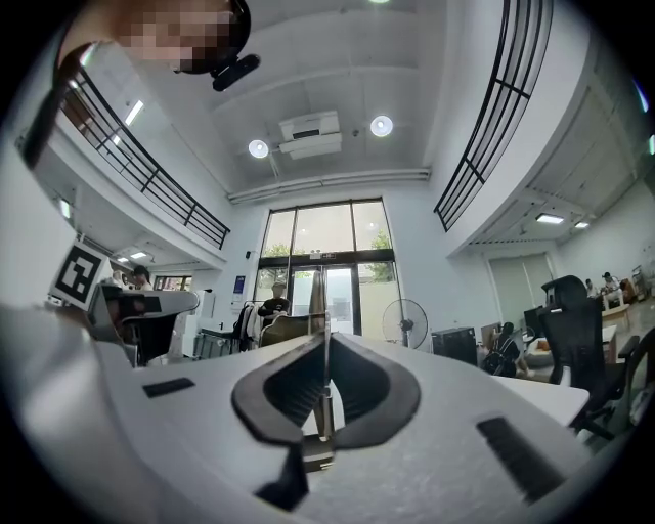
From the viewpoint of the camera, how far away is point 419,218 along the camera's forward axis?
362.0 cm

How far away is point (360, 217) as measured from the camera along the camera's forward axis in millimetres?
4300

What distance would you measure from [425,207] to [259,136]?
533.7cm

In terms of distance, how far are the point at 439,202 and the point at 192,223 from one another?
6.447 metres

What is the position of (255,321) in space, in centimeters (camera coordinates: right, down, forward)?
(-154.5, 135.2, 291.4)

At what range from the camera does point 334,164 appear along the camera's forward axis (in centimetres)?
476.8

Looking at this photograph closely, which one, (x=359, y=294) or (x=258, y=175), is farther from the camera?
(x=258, y=175)

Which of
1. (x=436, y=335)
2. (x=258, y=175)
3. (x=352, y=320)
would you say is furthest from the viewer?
(x=258, y=175)

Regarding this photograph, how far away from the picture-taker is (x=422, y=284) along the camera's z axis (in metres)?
3.020

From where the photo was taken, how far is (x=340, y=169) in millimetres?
4604

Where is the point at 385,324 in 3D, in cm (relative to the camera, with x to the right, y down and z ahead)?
(96.2, 115.0, 241.3)

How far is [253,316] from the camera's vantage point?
9.724 ft

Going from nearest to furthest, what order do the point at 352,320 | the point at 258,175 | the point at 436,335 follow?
the point at 436,335, the point at 352,320, the point at 258,175

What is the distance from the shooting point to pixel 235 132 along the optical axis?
139.79 inches

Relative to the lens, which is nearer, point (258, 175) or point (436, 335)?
point (436, 335)

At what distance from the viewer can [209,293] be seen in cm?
355.0

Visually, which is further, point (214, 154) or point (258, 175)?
point (258, 175)

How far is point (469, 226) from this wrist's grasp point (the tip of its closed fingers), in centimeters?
347.4

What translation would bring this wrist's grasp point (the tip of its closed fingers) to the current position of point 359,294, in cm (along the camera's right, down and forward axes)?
(72.4, 79.8, 336.9)

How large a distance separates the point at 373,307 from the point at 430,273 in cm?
150.4

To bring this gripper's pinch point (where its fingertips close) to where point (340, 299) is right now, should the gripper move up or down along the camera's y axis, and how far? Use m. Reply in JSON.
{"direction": "down", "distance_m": 0.929}

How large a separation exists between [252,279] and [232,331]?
1381 mm

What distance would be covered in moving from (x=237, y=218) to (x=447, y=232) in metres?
6.120

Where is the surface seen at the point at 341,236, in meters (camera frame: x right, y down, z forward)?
(0.341, -0.569, 4.169)

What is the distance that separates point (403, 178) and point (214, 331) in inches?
246.66

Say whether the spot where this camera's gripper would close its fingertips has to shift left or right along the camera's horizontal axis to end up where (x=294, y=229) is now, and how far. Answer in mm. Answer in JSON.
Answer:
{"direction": "left", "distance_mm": 1033}

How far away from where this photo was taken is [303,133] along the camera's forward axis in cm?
286.9
